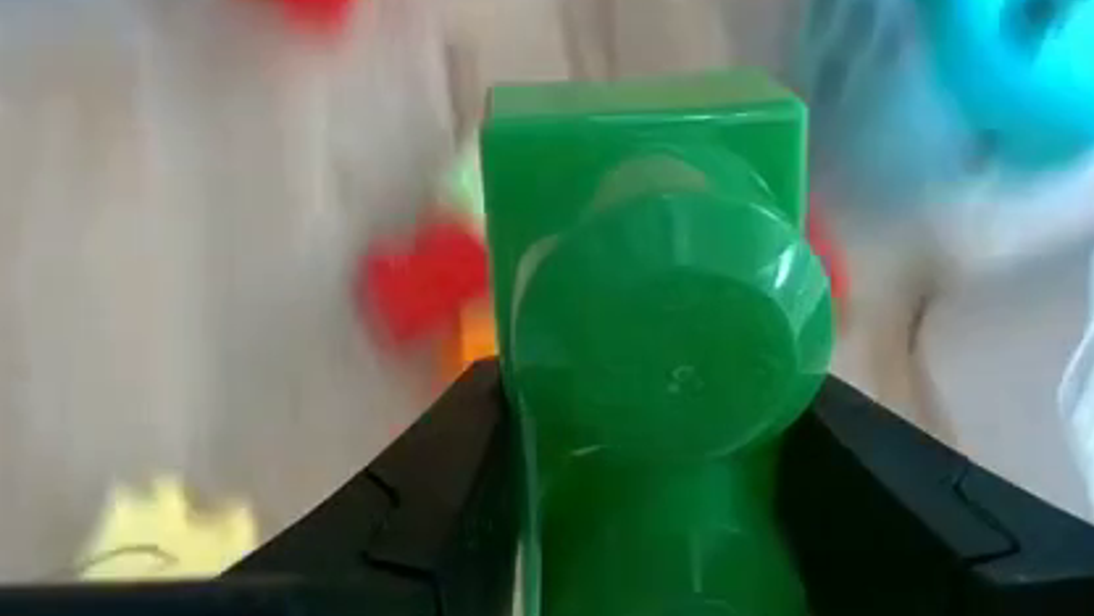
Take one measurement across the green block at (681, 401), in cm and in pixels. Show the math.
Physical span ≈ 2.8 cm
Endpoints: (519, 416), (815, 390)
Span in the image = sqrt((815 - 519)^2 + (416 - 390)^2) = 297 px
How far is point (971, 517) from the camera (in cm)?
6.6
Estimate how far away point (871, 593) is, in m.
0.073
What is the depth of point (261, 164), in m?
0.239
